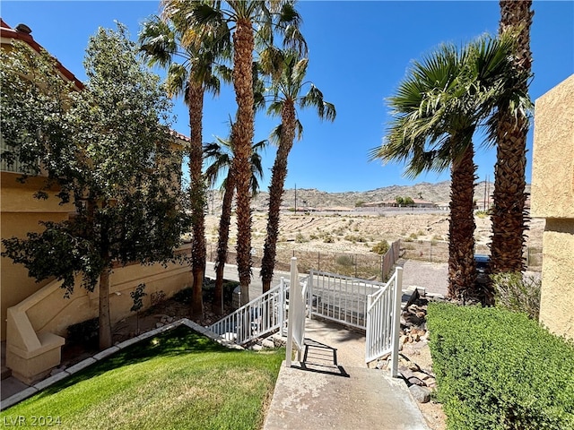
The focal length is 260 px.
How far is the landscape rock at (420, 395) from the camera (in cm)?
371.9
